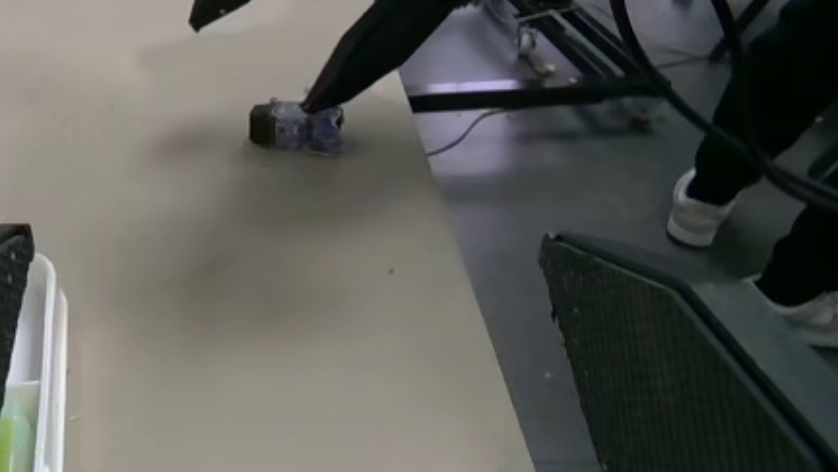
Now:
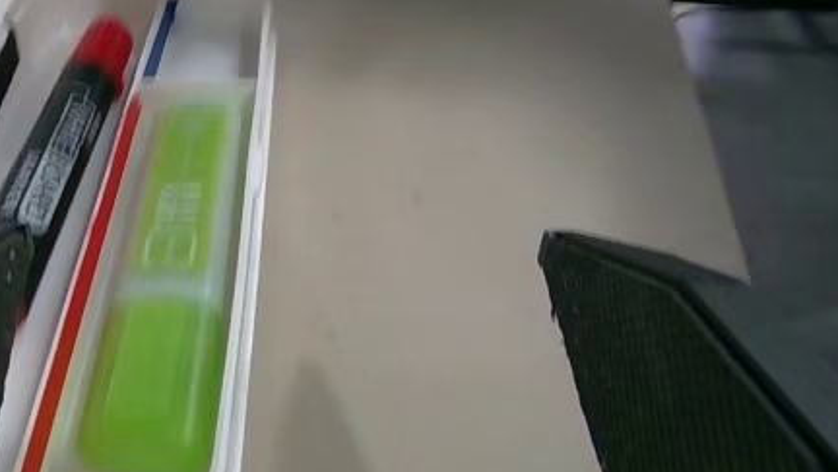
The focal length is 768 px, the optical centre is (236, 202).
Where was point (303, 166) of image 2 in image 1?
[97, 459]
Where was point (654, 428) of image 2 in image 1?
on the gripper
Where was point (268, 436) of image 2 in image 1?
out of view
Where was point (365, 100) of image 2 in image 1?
[157, 364]
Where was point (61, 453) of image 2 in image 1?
out of view
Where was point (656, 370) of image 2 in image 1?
on the gripper
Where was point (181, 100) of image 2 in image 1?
out of view
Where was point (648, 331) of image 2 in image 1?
on the gripper
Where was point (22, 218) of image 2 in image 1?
out of view
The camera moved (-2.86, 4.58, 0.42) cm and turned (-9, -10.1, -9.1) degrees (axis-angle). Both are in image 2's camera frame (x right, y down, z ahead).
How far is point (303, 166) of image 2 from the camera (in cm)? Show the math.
Match in image 1: (97, 459)
Lens distortion: small
With the camera's turn undone = (97, 459) rotated by (9, 10.1, 9.1) degrees = (209, 314)
Shift in y = 314 − 166 = 148 px
Pixels from centre = 314 − 202 = 112 px
Depth = (focal length × move down − pixels from centre × move ahead) ÷ shift = (768 × 4.58 − 112 × 0.42) ÷ 148 = (3517.44 − 47.04) ÷ 148 = 3470.4 ÷ 148 = 23.4 cm
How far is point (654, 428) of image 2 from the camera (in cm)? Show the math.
Match in image 1: it moves with the camera, so can't triangulate
Estimated depth ≈ 7.6 cm
